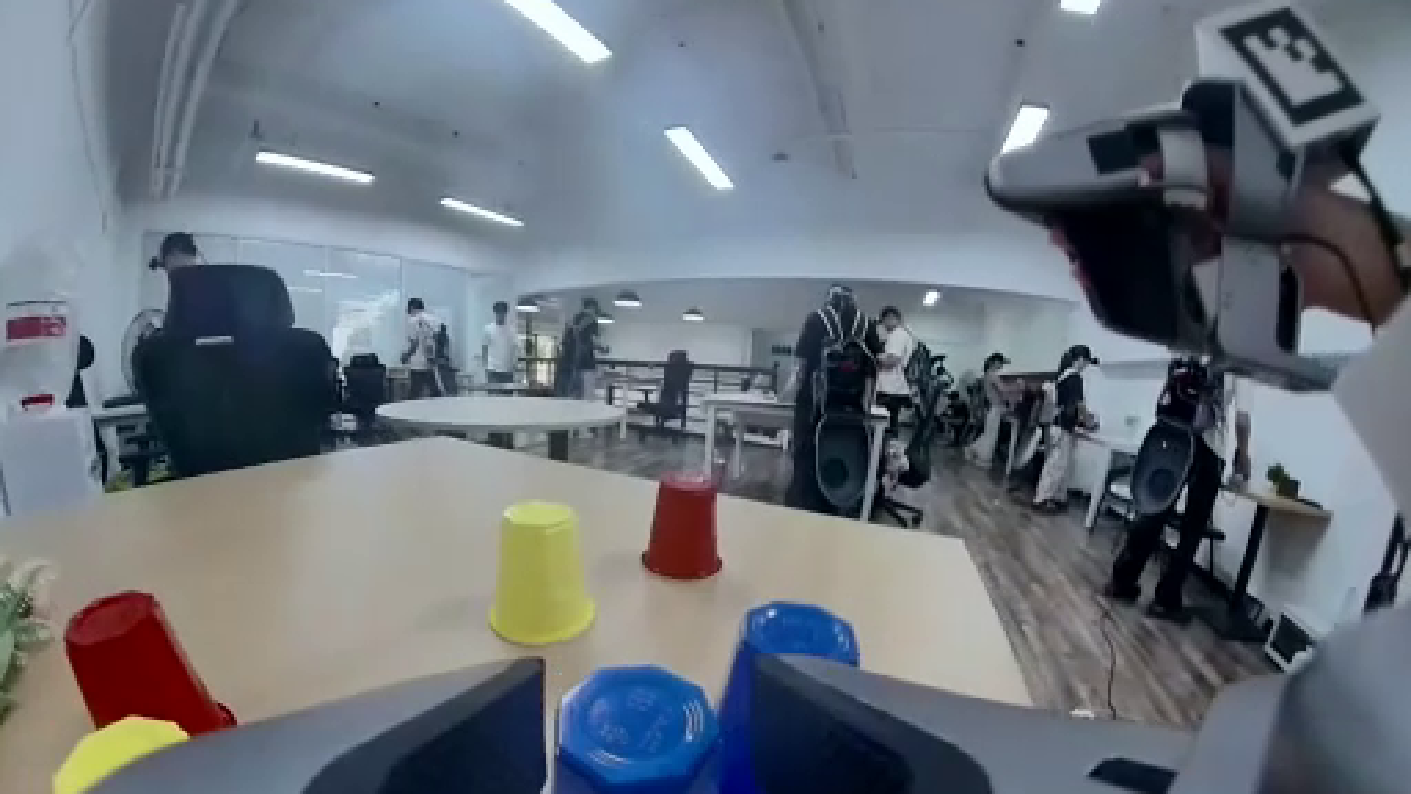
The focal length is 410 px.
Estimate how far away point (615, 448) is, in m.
4.768
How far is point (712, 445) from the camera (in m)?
2.954
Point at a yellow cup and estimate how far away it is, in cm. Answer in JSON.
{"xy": [541, 577], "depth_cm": 24.9}
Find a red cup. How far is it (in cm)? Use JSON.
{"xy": [682, 527], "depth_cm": 34.1}
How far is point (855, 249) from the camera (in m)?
4.323
